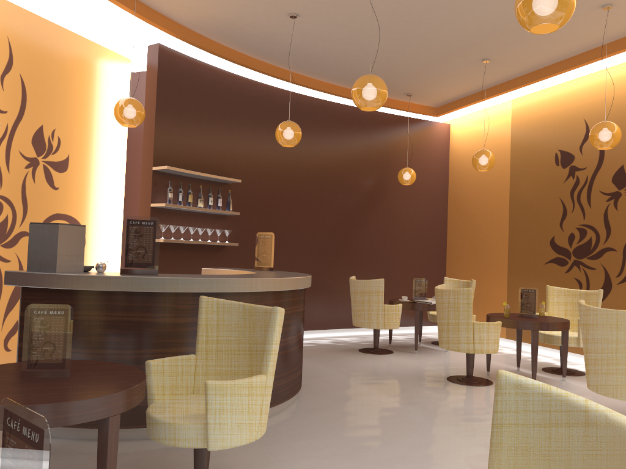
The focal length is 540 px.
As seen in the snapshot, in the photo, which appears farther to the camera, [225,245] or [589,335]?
[225,245]

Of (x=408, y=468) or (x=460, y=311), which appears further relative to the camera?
(x=460, y=311)

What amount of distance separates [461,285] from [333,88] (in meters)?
3.72

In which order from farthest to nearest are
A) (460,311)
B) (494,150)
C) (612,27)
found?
(494,150)
(612,27)
(460,311)

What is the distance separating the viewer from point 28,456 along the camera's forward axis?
0.88 m

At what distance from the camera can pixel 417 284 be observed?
7.88m

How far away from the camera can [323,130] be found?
8.72 metres

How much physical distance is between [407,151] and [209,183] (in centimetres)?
389

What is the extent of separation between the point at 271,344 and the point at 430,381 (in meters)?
3.49

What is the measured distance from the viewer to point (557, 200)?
7691mm

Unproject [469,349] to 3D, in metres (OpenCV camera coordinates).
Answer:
(1.59, 1.17, 5.52)

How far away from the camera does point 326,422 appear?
4.17 meters

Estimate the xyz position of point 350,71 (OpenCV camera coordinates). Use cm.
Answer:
(55, -239, 793)

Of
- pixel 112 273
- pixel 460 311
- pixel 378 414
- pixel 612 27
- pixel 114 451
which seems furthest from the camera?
pixel 612 27

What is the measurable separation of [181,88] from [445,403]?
4884 millimetres

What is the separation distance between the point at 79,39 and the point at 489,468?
6.72m

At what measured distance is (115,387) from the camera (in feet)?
7.71

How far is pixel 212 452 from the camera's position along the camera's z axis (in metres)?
3.46

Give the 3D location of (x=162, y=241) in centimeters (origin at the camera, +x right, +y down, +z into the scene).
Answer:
(-177, 8, 638)

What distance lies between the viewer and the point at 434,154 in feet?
32.2

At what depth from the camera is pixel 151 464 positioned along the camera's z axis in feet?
10.6

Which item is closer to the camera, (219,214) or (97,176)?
(97,176)

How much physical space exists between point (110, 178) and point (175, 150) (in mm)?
927
